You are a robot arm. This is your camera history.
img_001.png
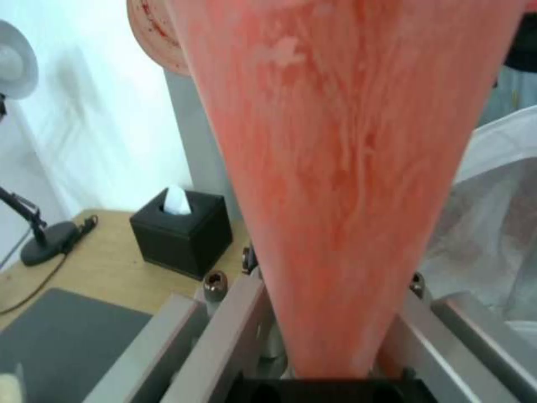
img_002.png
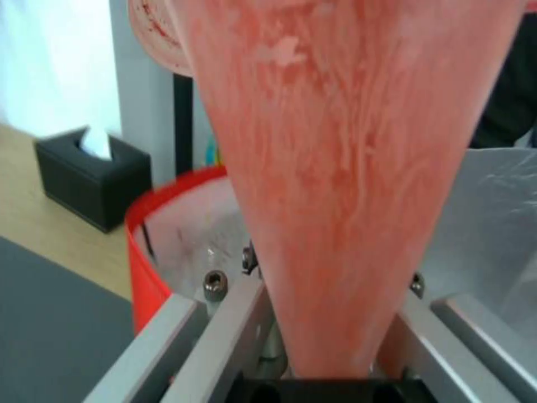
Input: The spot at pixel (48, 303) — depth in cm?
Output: 40.6 centimeters.
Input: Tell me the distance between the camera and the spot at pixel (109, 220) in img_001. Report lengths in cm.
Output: 87.3 centimeters.
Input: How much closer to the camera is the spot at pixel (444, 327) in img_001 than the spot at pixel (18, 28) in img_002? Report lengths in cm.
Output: 62.3 centimeters.
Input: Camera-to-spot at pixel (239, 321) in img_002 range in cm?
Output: 7.3 centimeters.
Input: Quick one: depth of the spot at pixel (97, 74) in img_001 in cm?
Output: 73.4 centimeters.
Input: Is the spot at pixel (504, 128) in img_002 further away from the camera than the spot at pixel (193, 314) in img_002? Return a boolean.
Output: True
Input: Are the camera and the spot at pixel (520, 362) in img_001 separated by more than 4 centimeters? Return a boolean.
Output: True
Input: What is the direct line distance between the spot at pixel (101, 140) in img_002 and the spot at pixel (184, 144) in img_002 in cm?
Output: 25.7 centimeters.
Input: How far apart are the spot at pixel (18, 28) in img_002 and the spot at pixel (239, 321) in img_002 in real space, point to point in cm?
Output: 95.4 centimeters.
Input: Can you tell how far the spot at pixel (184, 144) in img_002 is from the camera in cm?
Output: 81.2 centimeters.
